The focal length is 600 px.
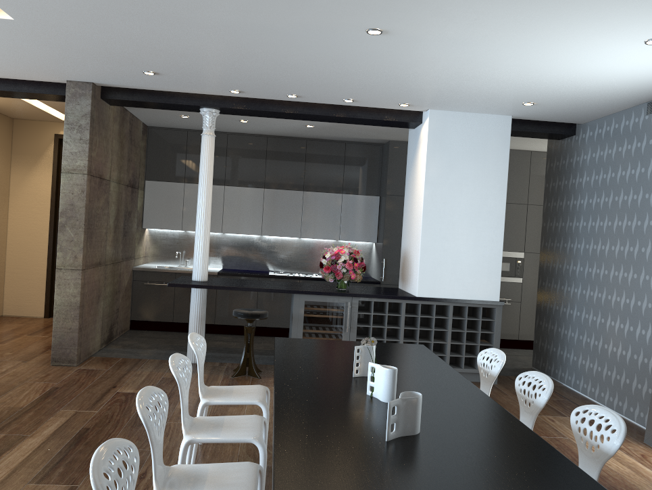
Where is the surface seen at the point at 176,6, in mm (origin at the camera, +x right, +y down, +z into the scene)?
(-978, -1559, 3904)

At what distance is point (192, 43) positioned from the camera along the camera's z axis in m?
4.69

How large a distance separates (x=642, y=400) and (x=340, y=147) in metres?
5.39

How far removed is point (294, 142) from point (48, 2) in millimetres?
5329

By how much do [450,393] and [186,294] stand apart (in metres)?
5.93

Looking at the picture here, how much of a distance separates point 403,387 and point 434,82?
10.1 feet

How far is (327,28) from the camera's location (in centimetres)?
416

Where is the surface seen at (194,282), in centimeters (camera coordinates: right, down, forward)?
(-145, 41, 662)

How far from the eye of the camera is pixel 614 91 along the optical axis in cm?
537

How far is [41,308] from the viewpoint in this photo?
29.9 feet

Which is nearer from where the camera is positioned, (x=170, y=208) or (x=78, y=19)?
(x=78, y=19)

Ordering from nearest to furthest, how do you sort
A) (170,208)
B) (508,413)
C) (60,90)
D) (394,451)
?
(394,451) < (508,413) < (60,90) < (170,208)

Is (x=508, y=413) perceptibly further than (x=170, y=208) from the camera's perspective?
No

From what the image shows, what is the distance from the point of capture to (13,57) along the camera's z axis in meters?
5.46

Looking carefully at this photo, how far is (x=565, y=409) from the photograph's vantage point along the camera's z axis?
590 centimetres

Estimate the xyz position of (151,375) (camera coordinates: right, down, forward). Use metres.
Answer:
(-1.80, 1.34, 6.17)

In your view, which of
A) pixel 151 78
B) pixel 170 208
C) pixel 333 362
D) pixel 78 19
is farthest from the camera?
pixel 170 208

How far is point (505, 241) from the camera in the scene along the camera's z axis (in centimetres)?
901

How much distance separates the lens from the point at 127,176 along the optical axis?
793 centimetres

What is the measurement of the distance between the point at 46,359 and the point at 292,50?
4.35 m

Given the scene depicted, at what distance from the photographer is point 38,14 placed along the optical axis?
423 cm

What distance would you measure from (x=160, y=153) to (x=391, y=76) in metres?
4.76
